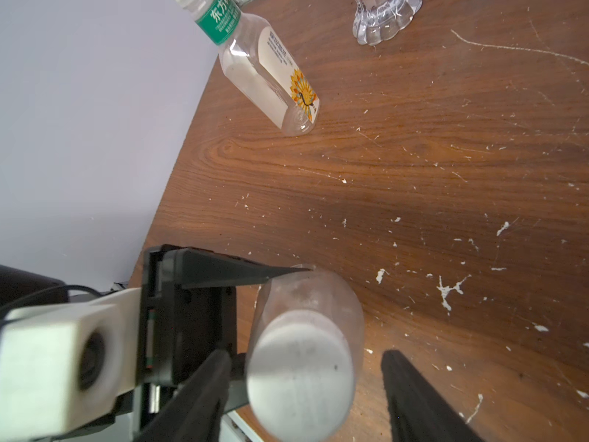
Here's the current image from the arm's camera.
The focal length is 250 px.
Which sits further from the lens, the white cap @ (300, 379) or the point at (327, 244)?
The point at (327, 244).
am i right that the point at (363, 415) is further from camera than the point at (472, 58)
No.
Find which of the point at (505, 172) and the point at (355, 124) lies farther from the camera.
The point at (355, 124).
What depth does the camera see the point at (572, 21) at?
230 mm.
